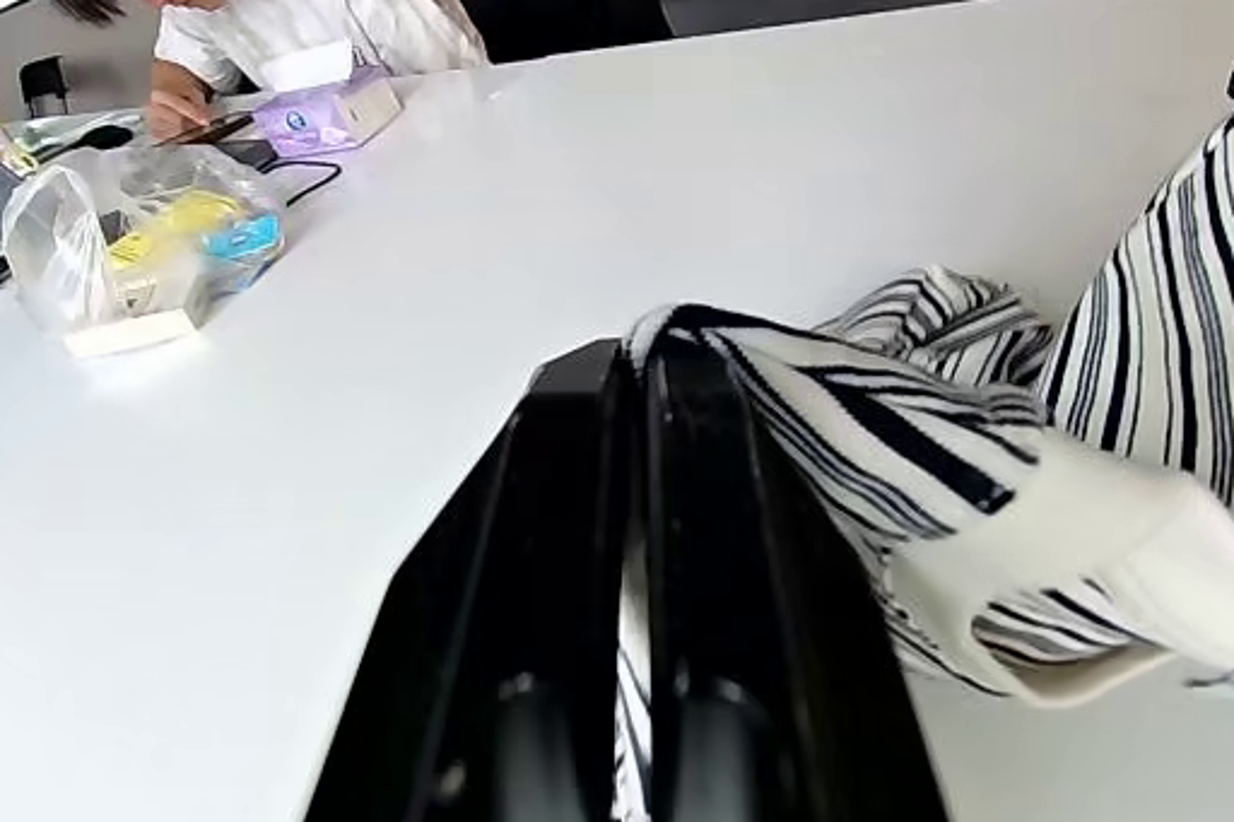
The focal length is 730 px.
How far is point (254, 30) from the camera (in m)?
1.093
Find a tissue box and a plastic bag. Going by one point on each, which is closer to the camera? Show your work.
Tissue box: pixel (333, 116), depth ≈ 81.5 cm
Plastic bag: pixel (131, 232), depth ≈ 59.4 cm
Compare the depths: 59.4 < 81.5
Closer: plastic bag
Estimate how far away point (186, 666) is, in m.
0.316
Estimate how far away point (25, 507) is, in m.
0.448
